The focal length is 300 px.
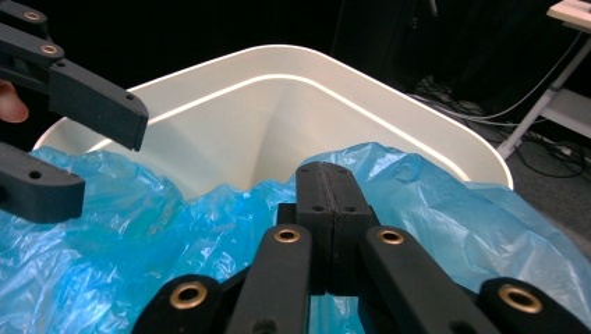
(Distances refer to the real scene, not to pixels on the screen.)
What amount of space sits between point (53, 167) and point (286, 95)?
0.16 metres

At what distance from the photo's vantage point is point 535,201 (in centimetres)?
136.0

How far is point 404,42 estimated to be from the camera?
1.39 metres

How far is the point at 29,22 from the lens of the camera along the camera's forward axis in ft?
0.43

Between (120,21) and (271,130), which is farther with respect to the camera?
(120,21)

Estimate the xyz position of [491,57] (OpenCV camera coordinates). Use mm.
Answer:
(1073, -598, 1643)

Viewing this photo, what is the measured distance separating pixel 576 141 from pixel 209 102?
210.8cm

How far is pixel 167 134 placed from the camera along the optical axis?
0.19 metres

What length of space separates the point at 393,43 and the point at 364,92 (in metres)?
1.34

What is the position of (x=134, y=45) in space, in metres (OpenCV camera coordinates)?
(-0.596, -0.453, 1.118)

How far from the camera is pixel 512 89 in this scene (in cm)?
163.8

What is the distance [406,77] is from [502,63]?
1.650 feet

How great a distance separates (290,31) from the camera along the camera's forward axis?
4.768ft

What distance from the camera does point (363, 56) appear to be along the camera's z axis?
4.864 ft

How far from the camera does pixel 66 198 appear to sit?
0.10 metres

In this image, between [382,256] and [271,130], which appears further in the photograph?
[271,130]

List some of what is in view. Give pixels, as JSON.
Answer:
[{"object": "blue film", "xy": [105, 244]}]

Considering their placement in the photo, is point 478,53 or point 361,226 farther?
point 478,53
